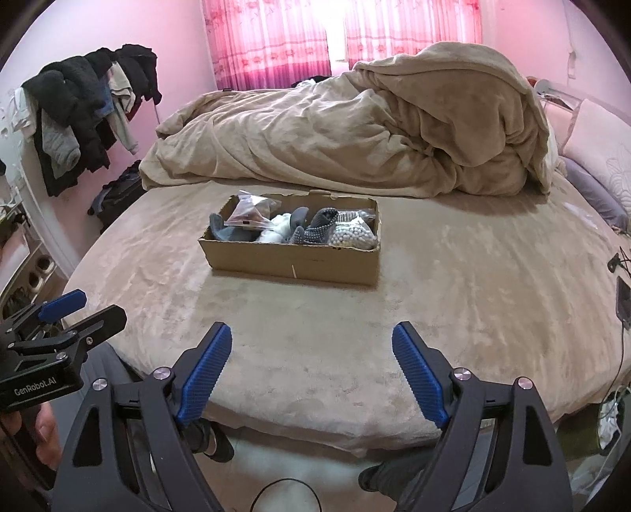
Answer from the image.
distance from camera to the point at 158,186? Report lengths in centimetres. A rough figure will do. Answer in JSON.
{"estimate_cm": 70}
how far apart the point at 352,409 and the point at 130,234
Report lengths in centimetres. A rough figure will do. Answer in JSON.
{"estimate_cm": 62}
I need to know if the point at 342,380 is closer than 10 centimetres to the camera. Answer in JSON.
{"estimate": false}
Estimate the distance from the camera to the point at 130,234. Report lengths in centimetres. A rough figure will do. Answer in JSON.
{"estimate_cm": 49}
